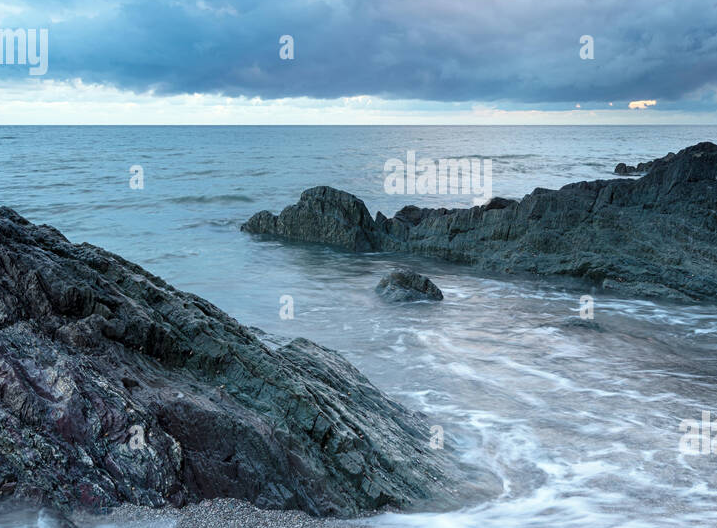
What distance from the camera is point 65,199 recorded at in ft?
116

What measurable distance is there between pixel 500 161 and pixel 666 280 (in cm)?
5048

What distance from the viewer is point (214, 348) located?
7.08 m

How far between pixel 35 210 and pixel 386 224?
18.6 m

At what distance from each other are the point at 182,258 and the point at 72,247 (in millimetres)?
12937

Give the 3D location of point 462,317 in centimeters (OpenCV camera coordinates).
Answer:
(217, 109, 1373)

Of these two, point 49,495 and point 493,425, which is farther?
point 493,425

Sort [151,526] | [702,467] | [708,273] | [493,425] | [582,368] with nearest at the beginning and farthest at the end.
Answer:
[151,526], [702,467], [493,425], [582,368], [708,273]

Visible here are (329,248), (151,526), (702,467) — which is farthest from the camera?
(329,248)

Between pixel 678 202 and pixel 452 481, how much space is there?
1211cm

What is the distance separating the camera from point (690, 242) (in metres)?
15.2

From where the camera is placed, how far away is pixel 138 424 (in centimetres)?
591

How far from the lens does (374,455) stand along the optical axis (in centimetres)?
662

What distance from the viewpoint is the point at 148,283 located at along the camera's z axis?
302 inches

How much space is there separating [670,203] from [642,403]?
8.81 meters

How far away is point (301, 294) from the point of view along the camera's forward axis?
16.1m

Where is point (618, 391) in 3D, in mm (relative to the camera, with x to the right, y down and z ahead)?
(3772, 1847, 9475)

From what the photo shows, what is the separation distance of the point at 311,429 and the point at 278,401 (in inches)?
16.8

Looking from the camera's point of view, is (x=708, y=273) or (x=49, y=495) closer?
(x=49, y=495)

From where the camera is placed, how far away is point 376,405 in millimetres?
8051

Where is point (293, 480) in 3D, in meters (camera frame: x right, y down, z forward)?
(-0.53, 1.84, 5.97)

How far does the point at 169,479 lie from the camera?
578 centimetres
